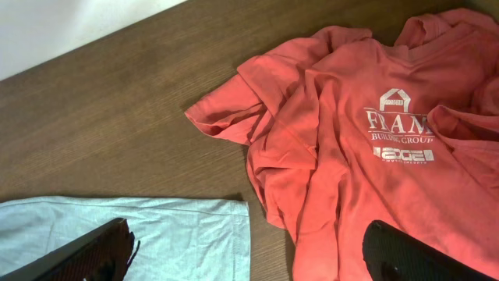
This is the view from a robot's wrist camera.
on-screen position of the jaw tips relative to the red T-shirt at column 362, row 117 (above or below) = Below
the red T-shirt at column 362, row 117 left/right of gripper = Right
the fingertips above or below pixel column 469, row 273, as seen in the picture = Above
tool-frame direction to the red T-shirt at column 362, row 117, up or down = Down
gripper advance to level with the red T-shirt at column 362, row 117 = 0.218 metres
